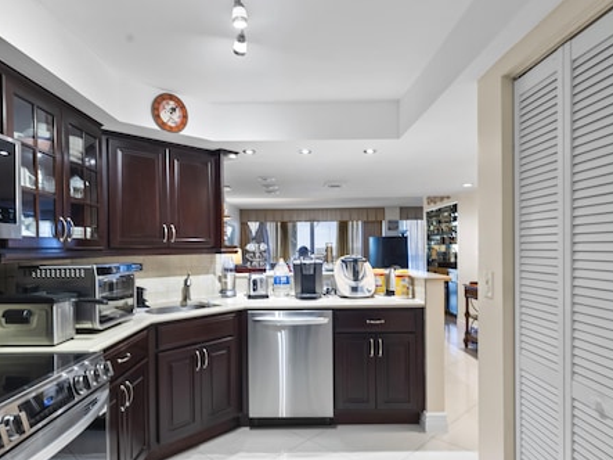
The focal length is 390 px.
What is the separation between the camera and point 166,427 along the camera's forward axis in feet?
7.62

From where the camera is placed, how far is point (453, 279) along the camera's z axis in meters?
6.91

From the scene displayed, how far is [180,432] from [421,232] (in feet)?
21.4

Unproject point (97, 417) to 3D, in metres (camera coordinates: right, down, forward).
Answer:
(-0.87, 0.78, 1.57)

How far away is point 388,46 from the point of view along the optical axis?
210 cm

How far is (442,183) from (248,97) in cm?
334

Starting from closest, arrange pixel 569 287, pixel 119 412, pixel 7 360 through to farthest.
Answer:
pixel 569 287 → pixel 7 360 → pixel 119 412

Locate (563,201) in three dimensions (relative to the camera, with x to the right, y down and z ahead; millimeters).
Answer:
(860, -92, 1347)

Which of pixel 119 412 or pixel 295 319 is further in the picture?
pixel 295 319

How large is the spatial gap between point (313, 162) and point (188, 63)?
172 centimetres

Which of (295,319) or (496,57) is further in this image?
(295,319)

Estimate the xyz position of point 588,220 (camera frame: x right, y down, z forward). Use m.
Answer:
(0.87, -0.02, 1.24)

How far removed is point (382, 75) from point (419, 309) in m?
1.60

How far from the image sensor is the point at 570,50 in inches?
52.7

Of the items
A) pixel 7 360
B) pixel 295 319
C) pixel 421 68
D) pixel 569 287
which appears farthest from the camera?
pixel 295 319

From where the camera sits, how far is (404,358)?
111 inches

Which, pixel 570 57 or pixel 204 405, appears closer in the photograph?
pixel 570 57

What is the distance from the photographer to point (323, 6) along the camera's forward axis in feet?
5.75

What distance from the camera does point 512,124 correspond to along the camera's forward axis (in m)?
1.68

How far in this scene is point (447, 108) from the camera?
2.27 metres

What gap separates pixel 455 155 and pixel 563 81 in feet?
7.27

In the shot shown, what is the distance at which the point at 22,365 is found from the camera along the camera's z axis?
1.49 m

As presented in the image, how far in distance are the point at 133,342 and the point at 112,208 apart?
912 mm
